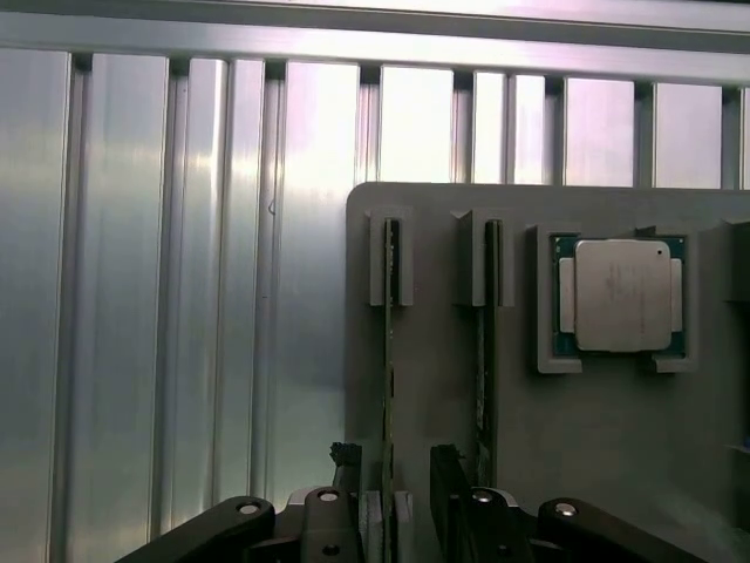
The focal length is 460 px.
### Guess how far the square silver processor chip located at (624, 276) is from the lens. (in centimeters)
17.5

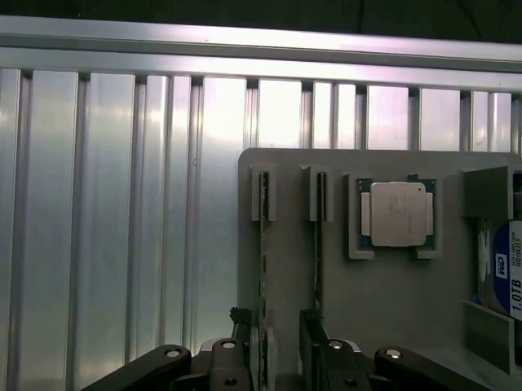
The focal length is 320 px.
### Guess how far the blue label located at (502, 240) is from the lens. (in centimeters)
20.0

